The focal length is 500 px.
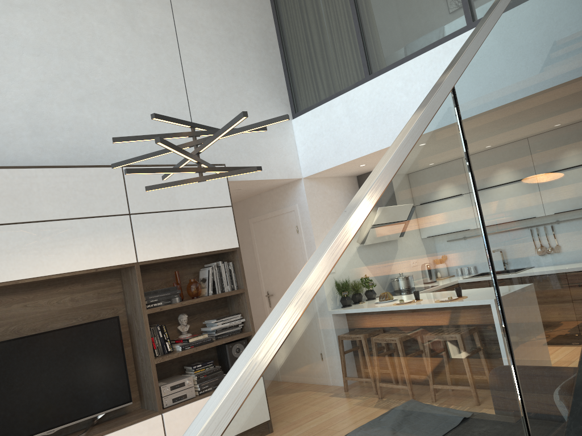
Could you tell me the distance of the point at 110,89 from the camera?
4484mm

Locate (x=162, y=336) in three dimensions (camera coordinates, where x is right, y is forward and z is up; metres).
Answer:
(-1.05, 4.12, -0.97)

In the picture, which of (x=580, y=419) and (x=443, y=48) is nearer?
(x=580, y=419)

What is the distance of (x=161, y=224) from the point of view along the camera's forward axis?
4.18 meters

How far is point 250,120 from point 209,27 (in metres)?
1.06

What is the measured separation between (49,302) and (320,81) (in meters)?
3.52

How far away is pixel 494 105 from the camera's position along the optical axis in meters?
1.09

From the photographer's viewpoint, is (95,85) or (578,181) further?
(95,85)

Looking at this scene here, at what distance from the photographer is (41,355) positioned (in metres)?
3.59

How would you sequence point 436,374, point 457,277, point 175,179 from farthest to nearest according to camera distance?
point 175,179, point 457,277, point 436,374

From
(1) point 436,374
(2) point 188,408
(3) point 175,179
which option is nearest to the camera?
(1) point 436,374

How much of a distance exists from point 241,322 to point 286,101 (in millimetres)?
2695

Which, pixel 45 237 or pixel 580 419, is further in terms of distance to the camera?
pixel 45 237

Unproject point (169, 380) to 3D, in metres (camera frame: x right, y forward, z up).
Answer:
(-1.00, 4.16, -1.34)

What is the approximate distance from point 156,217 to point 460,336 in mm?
3610

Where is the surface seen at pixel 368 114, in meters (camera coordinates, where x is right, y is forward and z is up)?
(0.78, 5.08, 1.04)

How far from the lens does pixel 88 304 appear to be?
4.00 meters

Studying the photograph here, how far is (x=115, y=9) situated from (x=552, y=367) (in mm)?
4777

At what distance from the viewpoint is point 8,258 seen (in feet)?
11.1

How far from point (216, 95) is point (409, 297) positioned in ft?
15.7

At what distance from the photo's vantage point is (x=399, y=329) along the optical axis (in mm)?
739

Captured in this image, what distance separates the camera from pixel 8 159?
3832 millimetres

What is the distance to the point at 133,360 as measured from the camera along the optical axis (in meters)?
4.15
